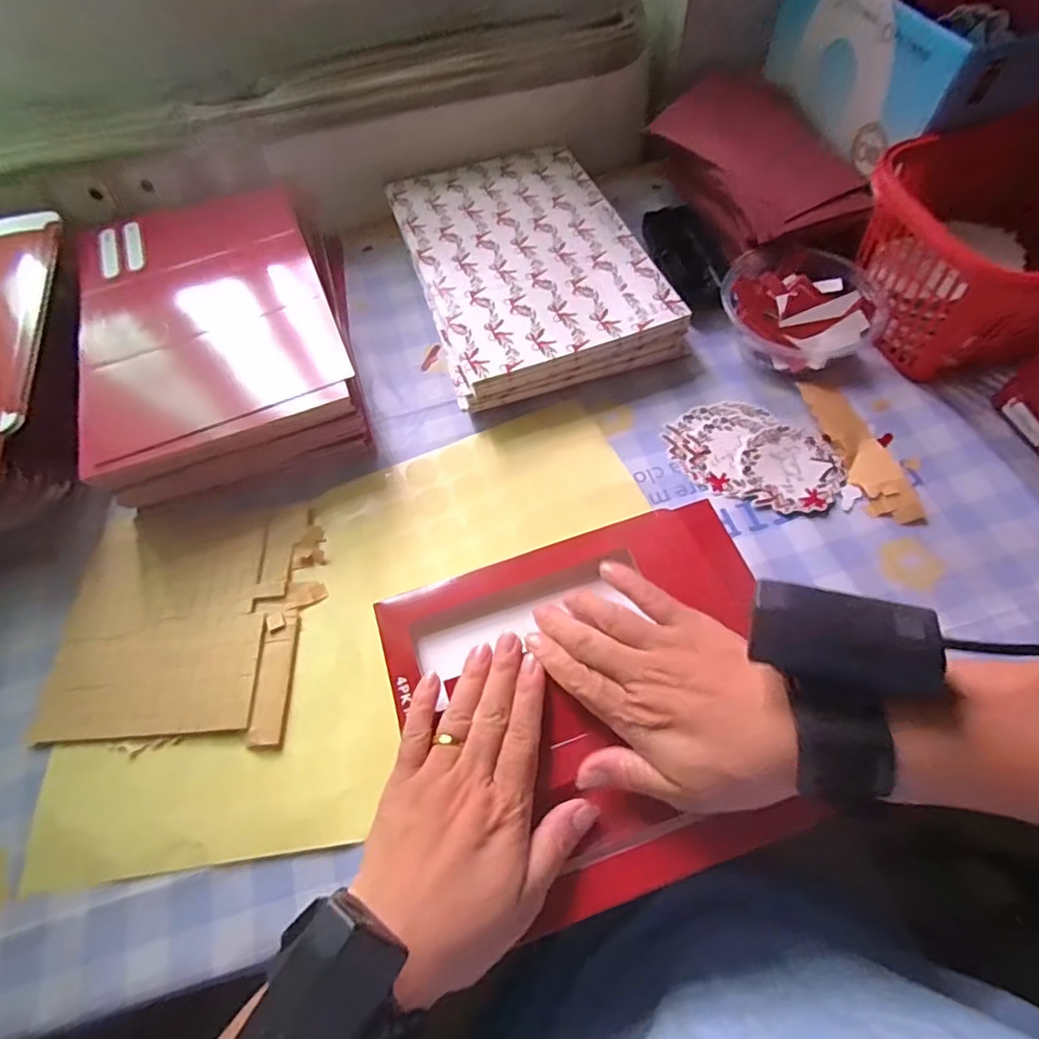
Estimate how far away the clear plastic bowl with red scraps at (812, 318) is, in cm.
43.8
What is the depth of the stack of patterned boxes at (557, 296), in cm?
48.2
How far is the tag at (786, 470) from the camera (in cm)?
39.5
